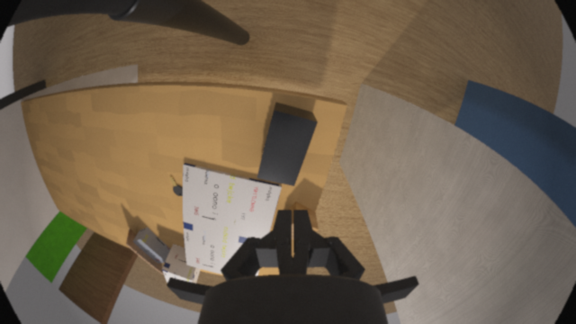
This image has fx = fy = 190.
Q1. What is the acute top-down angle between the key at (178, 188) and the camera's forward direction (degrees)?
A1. ~1 degree

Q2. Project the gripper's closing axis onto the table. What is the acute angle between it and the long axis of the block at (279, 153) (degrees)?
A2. ~73 degrees

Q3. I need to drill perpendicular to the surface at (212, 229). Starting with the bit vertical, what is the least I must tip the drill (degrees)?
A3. ~11 degrees

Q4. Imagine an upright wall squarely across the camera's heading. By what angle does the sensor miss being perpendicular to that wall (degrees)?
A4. ~29 degrees

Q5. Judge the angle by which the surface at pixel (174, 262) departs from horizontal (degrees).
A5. ~90 degrees

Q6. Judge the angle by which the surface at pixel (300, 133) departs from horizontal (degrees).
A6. ~0 degrees

